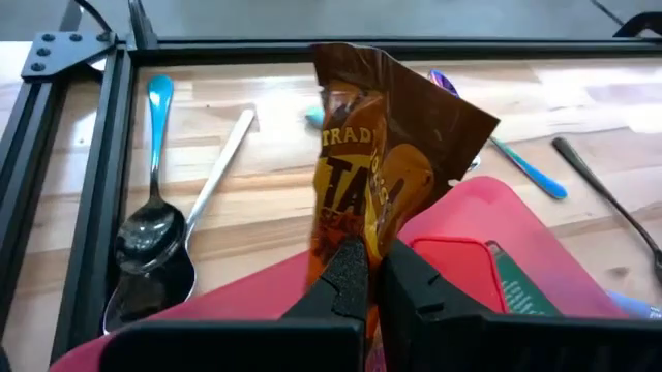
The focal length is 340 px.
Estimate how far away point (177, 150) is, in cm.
27.0
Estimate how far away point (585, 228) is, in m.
0.288
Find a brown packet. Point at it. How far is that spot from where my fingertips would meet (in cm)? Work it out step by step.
Where the fingertips would meet: at (365, 247), depth ≈ 11.0 cm
Brown packet: at (405, 134), depth ≈ 9.9 cm
Forward = object depth - fingertip depth = 9.9 - 11.0 = -1.1 cm
Right of the fingertips ≈ 1.1 cm
Down from the fingertips ≈ -3.5 cm
Distance = sqrt(forward^2 + right^2 + down^2) = sqrt((-1.1)^2 + 1.1^2 + (-3.5)^2) = 3.8 cm
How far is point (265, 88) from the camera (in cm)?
32.7
